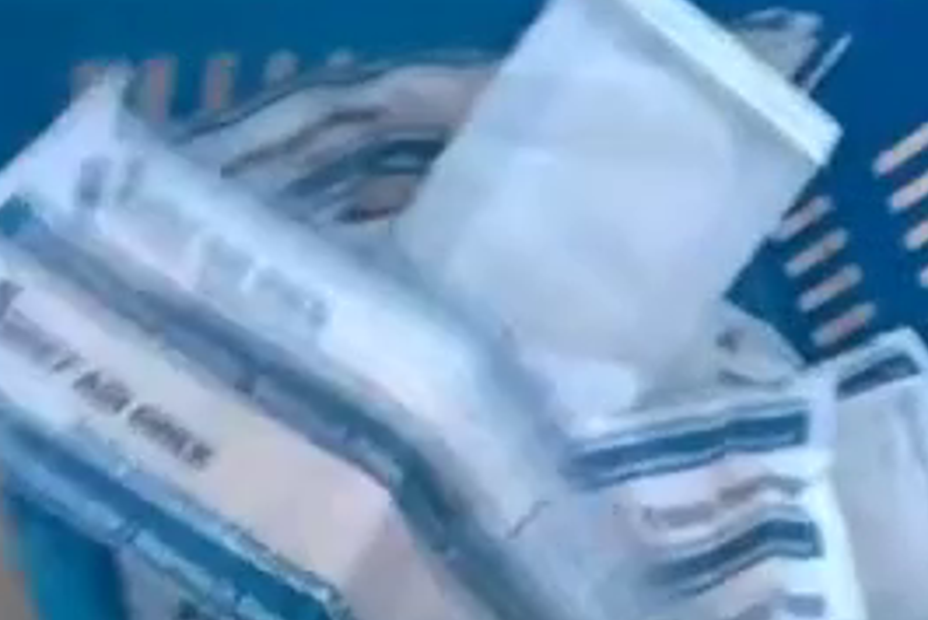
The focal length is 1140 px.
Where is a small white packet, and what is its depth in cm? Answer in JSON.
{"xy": [632, 159], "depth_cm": 13.1}
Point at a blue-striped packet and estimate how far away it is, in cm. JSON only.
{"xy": [204, 383], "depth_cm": 10.7}
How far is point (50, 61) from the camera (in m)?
0.112
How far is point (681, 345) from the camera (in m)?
0.142
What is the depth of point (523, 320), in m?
0.134
